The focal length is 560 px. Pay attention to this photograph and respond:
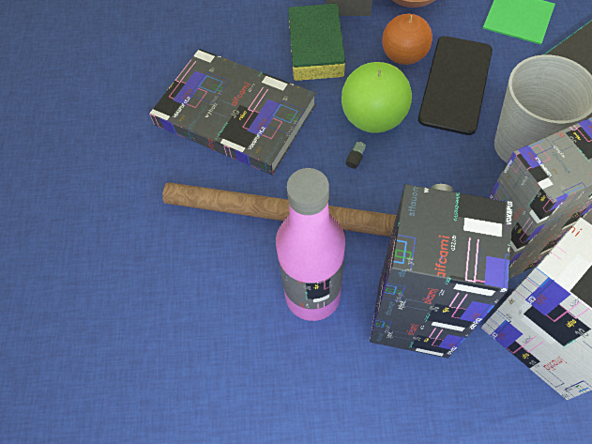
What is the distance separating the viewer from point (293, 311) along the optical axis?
0.587 meters

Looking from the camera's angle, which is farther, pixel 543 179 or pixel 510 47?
pixel 510 47

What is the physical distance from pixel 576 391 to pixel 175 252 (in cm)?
43.1

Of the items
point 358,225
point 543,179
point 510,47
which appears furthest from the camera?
point 510,47

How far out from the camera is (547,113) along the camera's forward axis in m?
0.654

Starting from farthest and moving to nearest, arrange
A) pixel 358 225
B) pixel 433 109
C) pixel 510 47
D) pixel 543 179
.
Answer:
pixel 510 47 → pixel 433 109 → pixel 358 225 → pixel 543 179

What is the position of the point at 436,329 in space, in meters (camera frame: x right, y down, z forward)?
(0.124, 0.094, 0.489)

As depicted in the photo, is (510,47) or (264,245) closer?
(264,245)

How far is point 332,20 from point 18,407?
0.589 meters

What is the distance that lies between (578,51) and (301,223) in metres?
0.529

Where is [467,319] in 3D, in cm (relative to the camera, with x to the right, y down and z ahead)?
(13.9, 7.9, 45.1)

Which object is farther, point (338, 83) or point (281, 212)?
point (338, 83)

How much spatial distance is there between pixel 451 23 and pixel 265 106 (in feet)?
0.973

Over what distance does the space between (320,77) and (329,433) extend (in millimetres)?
439

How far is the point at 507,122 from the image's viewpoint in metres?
0.613

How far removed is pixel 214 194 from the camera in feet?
2.079

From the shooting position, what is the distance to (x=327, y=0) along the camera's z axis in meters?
0.761

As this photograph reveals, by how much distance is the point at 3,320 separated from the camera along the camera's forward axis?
0.604 meters

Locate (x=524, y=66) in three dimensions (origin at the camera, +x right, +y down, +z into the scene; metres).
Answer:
(0.248, -0.169, 0.602)

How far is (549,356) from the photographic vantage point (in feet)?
1.668

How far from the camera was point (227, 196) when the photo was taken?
0.632 metres

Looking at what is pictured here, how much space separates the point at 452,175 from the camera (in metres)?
0.661

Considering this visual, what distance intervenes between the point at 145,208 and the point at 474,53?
18.39 inches
